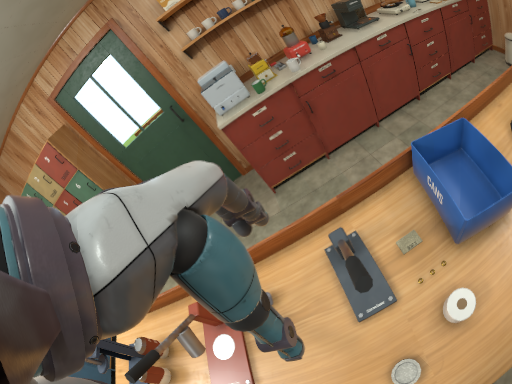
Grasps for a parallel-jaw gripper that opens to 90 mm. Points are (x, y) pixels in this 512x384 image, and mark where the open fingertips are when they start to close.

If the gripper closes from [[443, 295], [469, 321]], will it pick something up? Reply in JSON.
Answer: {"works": true}

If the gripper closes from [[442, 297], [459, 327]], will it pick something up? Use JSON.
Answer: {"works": true}

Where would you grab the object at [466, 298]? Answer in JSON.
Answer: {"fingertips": [[449, 290], [466, 323]]}

